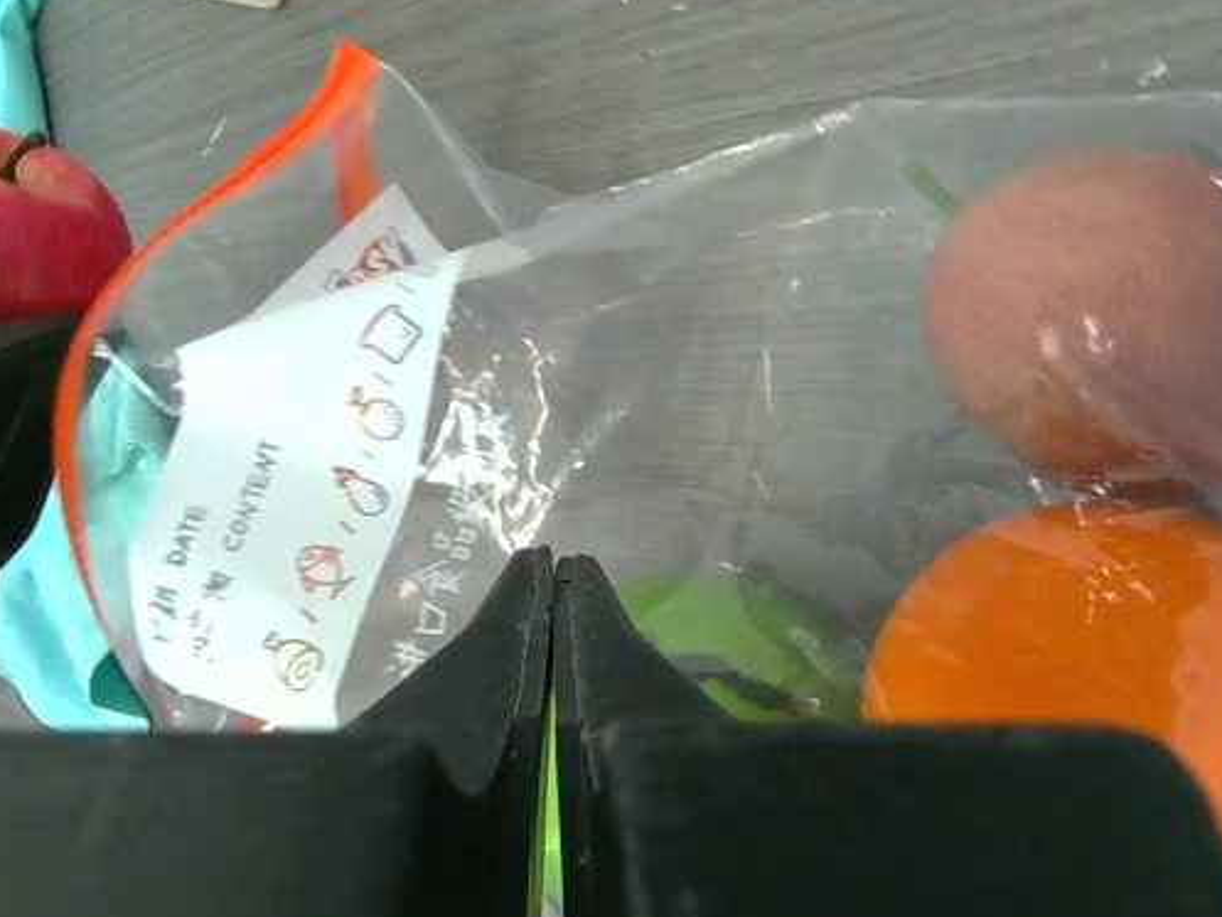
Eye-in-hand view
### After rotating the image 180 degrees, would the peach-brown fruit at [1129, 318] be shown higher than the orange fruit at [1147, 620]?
No

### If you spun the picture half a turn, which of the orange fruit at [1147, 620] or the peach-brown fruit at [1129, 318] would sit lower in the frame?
The peach-brown fruit

